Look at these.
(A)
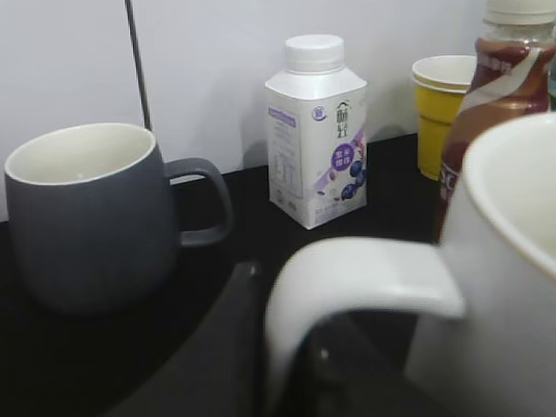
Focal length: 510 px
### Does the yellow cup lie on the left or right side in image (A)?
right

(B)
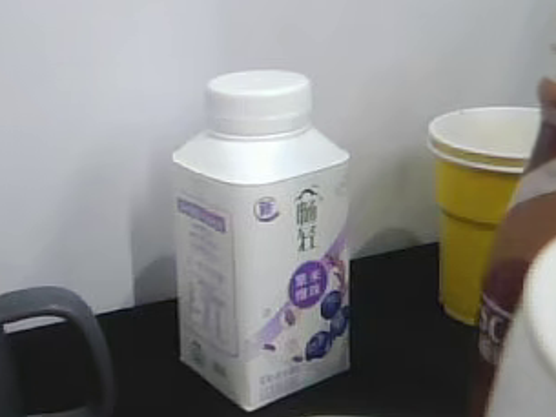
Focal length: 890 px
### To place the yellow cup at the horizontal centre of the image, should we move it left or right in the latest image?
left

